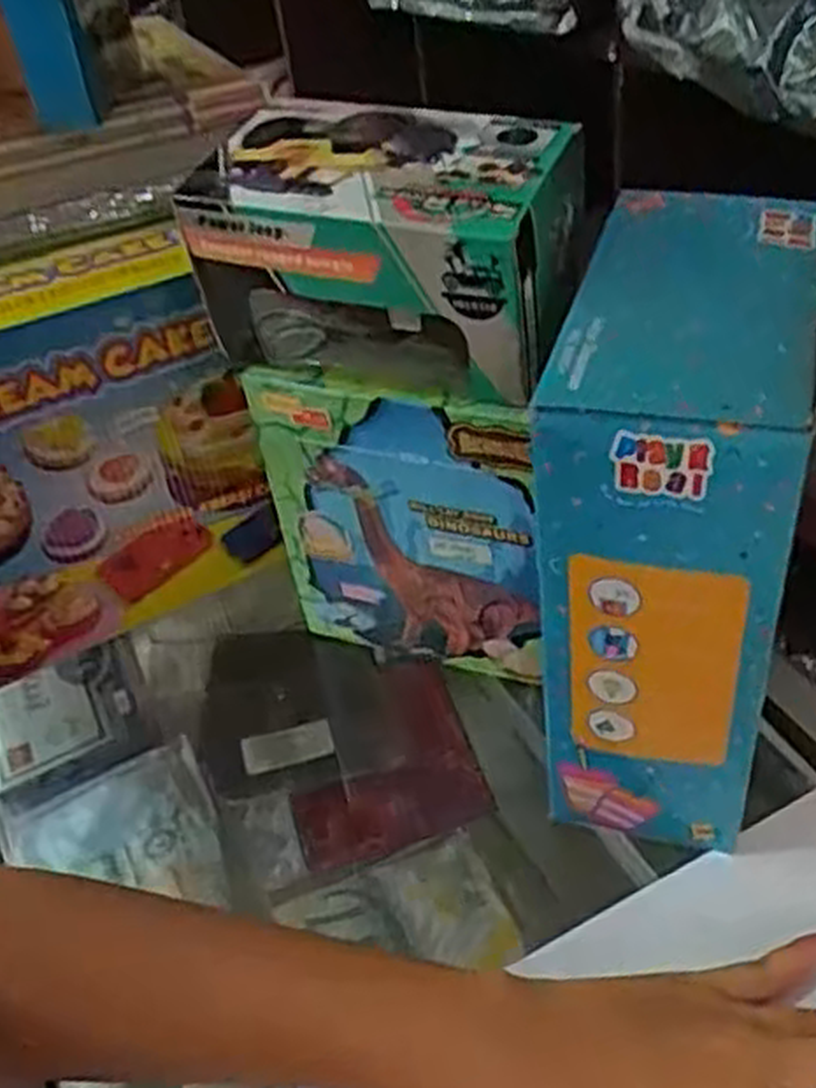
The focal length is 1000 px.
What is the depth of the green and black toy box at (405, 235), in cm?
39.9
